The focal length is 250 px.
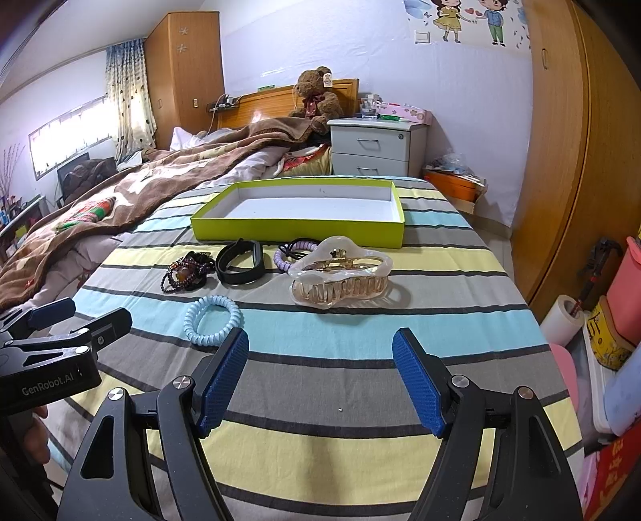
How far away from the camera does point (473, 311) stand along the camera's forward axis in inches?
7.50

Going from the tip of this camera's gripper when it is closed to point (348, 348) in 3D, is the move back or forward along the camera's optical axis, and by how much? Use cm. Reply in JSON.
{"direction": "forward", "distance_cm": 4.7}

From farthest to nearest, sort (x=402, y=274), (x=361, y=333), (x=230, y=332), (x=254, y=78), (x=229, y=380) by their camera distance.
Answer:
(x=254, y=78), (x=402, y=274), (x=361, y=333), (x=230, y=332), (x=229, y=380)

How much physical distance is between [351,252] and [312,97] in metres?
1.32

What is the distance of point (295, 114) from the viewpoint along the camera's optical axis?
121.8 cm

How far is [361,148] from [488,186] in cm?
80.0

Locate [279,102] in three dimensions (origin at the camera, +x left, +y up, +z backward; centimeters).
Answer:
(29.6, 125.3, -153.2)

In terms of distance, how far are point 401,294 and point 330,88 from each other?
4.516ft

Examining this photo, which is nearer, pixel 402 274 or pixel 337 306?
pixel 337 306

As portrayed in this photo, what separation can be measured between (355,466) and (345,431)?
25mm

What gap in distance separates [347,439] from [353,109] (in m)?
1.56

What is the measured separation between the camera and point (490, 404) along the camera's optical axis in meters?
0.06

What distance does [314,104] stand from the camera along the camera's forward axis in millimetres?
1139

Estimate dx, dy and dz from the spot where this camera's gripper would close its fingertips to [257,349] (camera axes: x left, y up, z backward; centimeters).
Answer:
(4.8, -2.5, -5.0)

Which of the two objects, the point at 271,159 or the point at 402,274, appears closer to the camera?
the point at 402,274

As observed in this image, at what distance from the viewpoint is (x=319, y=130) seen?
1.12 meters

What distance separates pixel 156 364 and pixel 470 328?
0.872ft

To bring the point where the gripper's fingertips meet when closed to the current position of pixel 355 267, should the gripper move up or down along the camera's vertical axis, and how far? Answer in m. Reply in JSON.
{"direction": "up", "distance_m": 0.038}

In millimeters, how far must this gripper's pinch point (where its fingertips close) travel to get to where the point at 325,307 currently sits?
79

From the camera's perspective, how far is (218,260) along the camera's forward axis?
0.834ft

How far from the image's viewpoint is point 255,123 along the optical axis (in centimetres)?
120.0

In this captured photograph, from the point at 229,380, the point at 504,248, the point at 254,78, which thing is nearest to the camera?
the point at 229,380

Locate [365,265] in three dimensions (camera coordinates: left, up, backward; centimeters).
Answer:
(-4.1, 0.4, -21.3)

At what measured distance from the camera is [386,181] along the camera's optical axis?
1.214 ft

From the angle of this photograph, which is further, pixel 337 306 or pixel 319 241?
pixel 319 241

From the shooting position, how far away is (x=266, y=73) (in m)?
1.53

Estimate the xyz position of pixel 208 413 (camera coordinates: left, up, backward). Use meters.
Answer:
(0.036, -0.047, -0.065)
